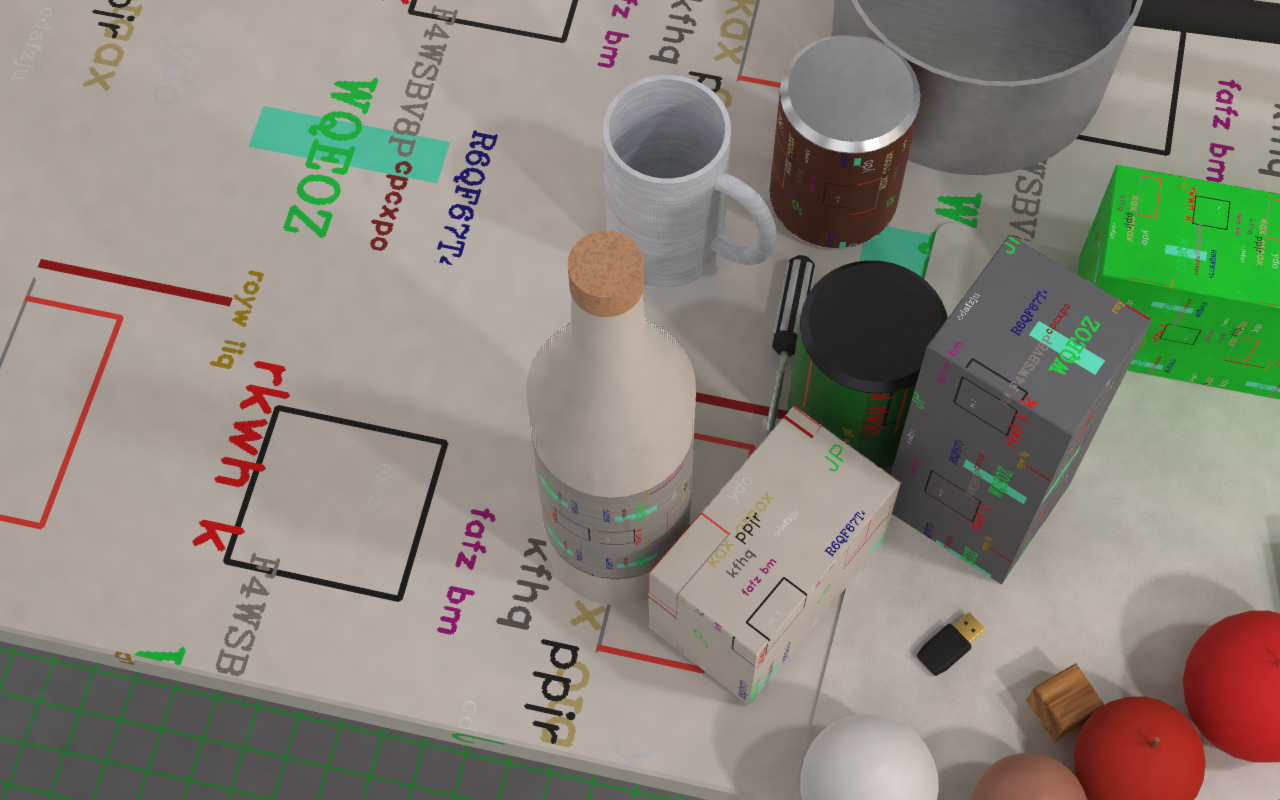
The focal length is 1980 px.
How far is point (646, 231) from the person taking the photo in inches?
41.81

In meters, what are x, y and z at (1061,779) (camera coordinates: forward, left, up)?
(0.941, -0.201, -0.181)

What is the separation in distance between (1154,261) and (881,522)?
0.633 ft

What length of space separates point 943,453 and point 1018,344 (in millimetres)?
94

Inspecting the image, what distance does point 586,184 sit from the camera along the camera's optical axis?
45.05 inches

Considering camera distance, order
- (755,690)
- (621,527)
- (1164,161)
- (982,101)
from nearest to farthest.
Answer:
(621,527) < (755,690) < (982,101) < (1164,161)

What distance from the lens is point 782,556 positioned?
37.59 inches

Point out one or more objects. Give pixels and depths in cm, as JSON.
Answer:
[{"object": "can", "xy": [864, 353], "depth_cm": 97.2}, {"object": "screwdriver", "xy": [788, 322], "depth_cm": 108.8}]

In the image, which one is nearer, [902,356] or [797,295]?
[902,356]

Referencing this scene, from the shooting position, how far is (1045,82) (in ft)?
3.48

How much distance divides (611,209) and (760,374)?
12.3 cm

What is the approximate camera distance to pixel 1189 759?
94.4 cm

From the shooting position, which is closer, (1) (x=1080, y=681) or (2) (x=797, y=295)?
(1) (x=1080, y=681)

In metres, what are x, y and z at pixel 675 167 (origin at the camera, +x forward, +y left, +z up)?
(1.119, -0.020, 0.132)

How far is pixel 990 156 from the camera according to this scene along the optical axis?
112.6 cm

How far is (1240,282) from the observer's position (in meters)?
1.00

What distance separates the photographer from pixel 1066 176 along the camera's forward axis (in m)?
1.15

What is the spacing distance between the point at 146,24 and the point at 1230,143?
64.8 cm
